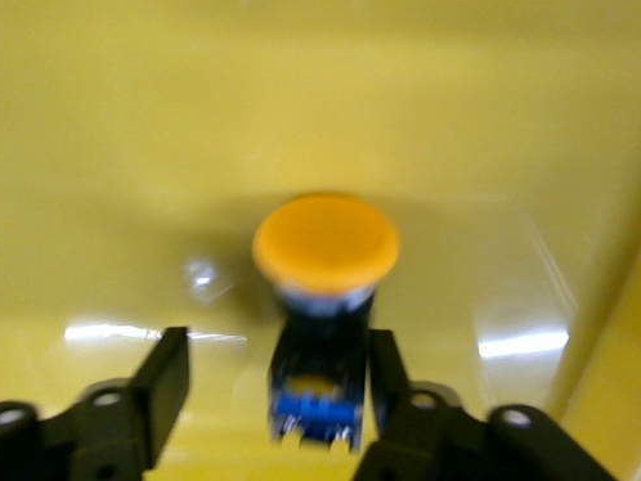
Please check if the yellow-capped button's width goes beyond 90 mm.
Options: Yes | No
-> No
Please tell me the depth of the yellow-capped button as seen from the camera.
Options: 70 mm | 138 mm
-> 138 mm
